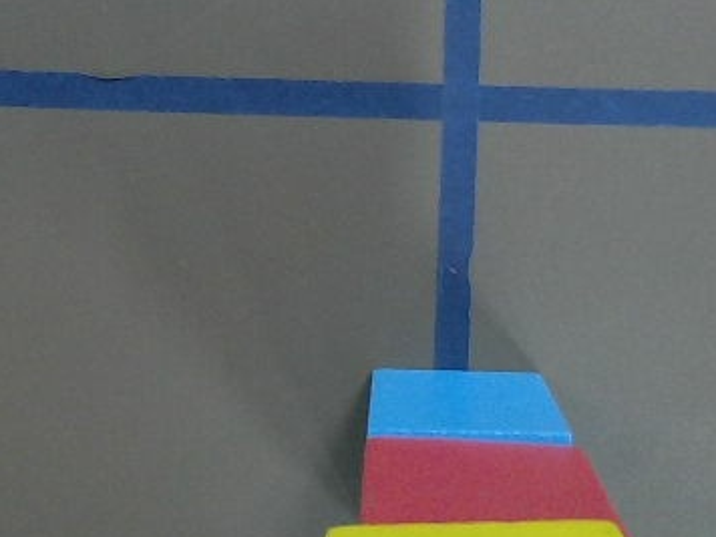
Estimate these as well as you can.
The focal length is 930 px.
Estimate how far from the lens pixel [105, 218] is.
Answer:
26.9 centimeters.
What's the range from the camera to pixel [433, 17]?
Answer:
25.3 centimeters.
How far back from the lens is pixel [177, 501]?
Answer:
28.4 centimeters.
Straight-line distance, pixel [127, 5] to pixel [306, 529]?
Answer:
15.9 centimeters.
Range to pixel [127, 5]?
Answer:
25.7 centimeters.
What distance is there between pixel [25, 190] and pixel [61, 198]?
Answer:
1.0 centimeters.
